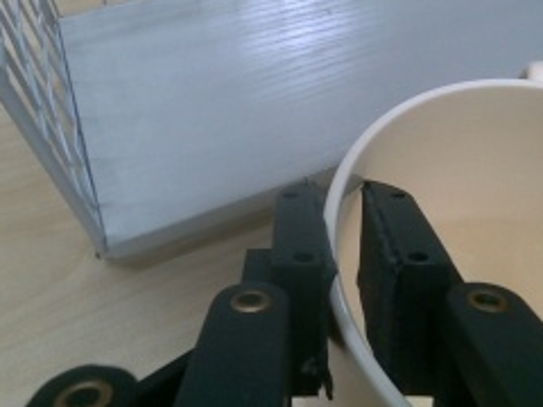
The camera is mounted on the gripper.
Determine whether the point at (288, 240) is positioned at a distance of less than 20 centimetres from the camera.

yes

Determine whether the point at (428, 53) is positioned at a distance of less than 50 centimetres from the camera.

yes

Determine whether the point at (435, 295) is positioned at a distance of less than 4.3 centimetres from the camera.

no

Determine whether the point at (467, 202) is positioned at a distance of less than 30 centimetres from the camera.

yes

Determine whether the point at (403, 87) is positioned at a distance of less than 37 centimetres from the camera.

yes

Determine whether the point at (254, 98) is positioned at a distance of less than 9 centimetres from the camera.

no

